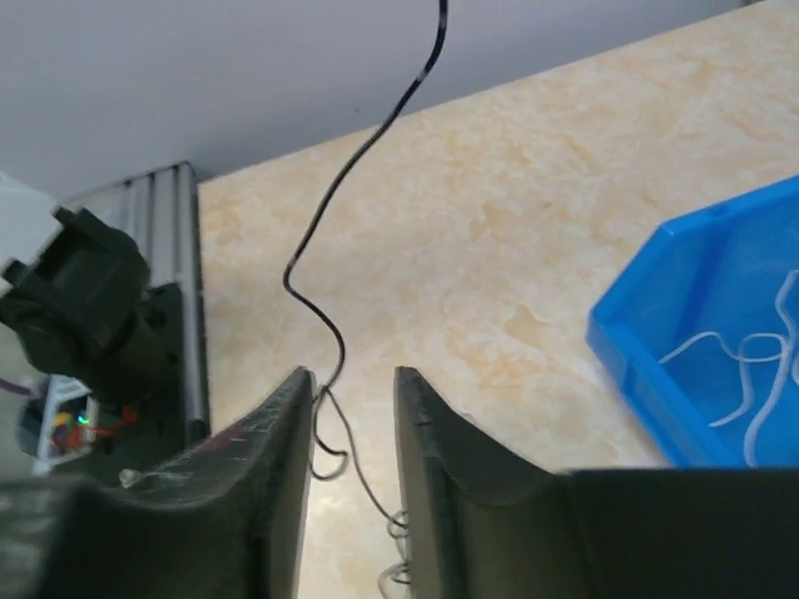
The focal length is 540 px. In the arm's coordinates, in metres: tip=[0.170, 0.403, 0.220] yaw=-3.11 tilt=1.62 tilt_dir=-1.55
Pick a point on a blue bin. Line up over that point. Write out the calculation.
Blue bin: at (699, 281)
Spot straight below the gripper: (429, 591)
Error right in the image ≈ 0.177 m
Error up in the image ≈ 0.135 m
Image right, in the arm's axes = (cos(yaw), sin(yaw)) = (cos(-3.11), sin(-3.11)) = (-1.000, -0.032)
Image up, in the arm's axes = (-sin(yaw), cos(yaw)) = (0.032, -1.000)
Move = error right × image right + error up × image up = 0.177 × (-1.000, -0.032) + 0.135 × (0.032, -1.000) = (-0.173, -0.141) m
New position = tip + move = (0.170, 0.403) + (-0.173, -0.141) = (-0.003, 0.262) m
Distance to move = √((-0.173)² + (-0.141)²) = 0.223 m
Lined up before the move (within 0.02 m)? 0.223 ≥ 0.02, so no
